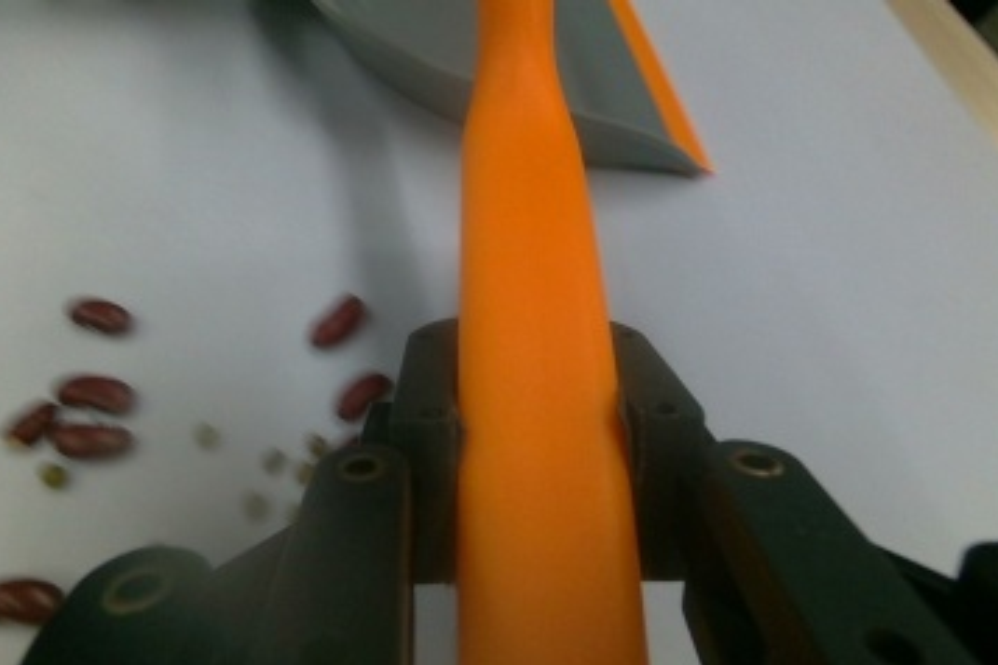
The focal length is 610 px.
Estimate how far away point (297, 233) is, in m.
0.173
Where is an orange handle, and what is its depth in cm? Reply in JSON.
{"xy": [552, 607], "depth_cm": 6.7}
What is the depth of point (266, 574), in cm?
6.4
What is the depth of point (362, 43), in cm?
19.2
